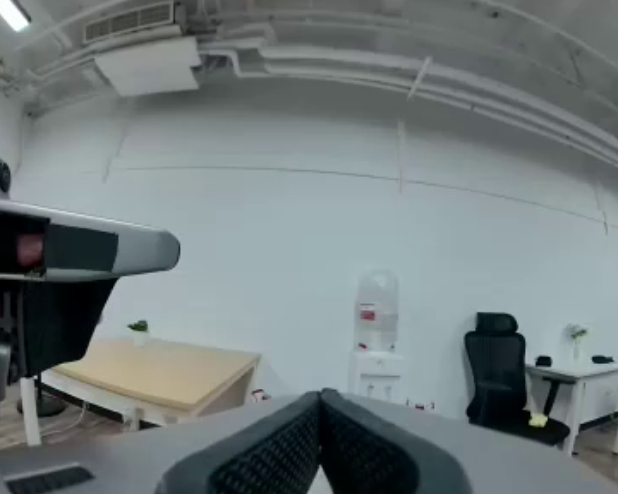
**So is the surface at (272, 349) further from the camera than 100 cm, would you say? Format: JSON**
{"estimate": true}

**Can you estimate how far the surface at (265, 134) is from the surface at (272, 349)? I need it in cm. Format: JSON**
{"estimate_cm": 162}

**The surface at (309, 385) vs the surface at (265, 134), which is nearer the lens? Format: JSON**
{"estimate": "surface at (309, 385)"}

